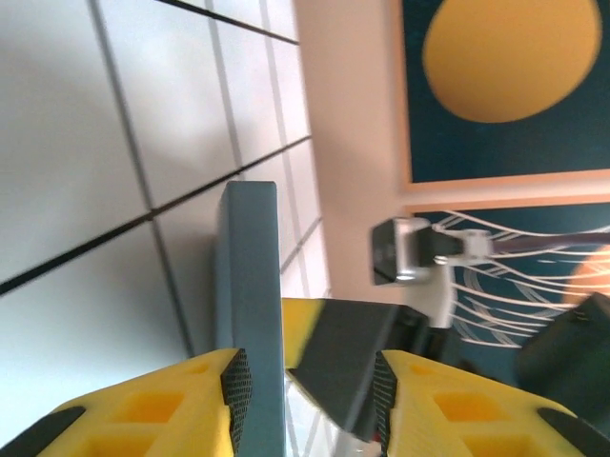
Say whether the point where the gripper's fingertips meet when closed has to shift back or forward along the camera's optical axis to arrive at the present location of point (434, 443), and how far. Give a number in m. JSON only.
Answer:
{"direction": "back", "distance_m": 0.036}

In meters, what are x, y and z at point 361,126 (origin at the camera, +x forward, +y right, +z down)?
(0.489, 0.076, -0.136)

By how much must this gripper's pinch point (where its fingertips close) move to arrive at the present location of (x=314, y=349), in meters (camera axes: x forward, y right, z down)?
(0.070, 0.003, 0.018)

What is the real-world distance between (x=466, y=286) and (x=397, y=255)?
1.204 ft

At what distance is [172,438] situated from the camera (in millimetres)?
56

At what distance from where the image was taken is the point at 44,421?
0.060m

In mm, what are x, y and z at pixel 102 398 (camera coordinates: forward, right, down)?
(67, -36, 30)

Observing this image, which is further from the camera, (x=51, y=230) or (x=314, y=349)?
(x=314, y=349)

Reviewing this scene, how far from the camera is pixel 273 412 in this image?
100mm

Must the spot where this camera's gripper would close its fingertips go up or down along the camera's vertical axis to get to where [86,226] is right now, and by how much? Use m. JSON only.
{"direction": "up", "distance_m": 0.036}

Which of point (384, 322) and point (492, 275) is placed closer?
point (384, 322)

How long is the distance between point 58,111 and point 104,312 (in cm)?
7.7

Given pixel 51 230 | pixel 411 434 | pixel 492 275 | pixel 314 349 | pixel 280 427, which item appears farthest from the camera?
pixel 492 275

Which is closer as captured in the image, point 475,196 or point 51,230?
point 51,230

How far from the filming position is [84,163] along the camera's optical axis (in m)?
0.143

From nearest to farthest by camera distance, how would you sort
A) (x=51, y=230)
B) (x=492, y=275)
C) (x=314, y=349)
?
(x=51, y=230), (x=314, y=349), (x=492, y=275)

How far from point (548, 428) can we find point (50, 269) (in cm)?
14.4

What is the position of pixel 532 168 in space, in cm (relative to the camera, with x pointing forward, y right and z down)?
(46.6, 28.6, -7.8)

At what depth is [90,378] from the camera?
0.464 ft

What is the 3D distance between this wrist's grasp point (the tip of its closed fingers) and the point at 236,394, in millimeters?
18

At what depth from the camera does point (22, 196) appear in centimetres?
12.0

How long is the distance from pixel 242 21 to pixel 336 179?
0.875 ft

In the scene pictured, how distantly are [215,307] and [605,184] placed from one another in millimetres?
486

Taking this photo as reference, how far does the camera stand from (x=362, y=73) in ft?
1.536

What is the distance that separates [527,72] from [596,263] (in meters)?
0.259

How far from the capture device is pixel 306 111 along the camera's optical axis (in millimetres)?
432

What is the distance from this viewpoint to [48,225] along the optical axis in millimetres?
128
